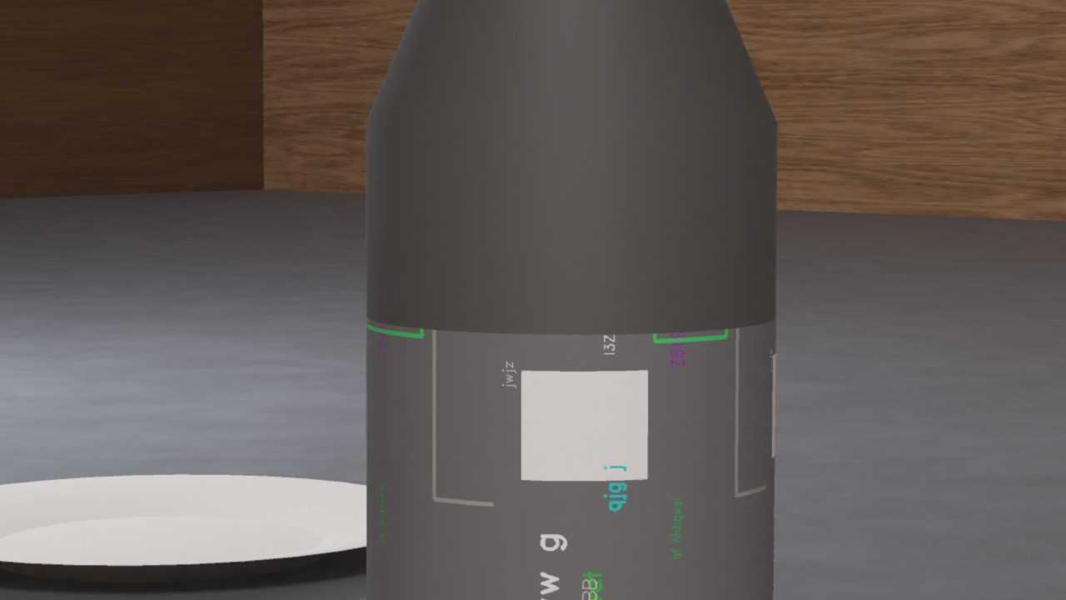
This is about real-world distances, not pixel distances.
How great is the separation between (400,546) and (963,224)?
340.0 centimetres

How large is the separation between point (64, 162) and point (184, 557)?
373.2 cm

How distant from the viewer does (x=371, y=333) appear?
1.609 ft

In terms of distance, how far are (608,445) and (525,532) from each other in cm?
2.1

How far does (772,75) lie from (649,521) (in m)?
3.84

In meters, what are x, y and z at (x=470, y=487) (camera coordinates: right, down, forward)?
(-0.011, 0.033, 0.470)

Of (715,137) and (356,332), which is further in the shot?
(356,332)

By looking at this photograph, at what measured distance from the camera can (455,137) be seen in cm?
46.7

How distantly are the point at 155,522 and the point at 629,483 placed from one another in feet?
2.38

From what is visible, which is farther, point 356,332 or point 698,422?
point 356,332

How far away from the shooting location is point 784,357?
1.93 meters

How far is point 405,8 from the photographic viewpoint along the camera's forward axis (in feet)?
15.77

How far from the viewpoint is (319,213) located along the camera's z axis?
410.5 centimetres

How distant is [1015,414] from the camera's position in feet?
5.23

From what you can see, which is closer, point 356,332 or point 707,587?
point 707,587

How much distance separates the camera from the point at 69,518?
1171 mm

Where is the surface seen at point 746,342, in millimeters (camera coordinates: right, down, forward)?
(38, 7, 479)

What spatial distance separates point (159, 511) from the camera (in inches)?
46.80

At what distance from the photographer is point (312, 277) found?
272.4 centimetres

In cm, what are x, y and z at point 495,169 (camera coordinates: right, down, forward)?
(-0.6, -2.2, 46.3)

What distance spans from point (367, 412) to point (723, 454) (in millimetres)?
68
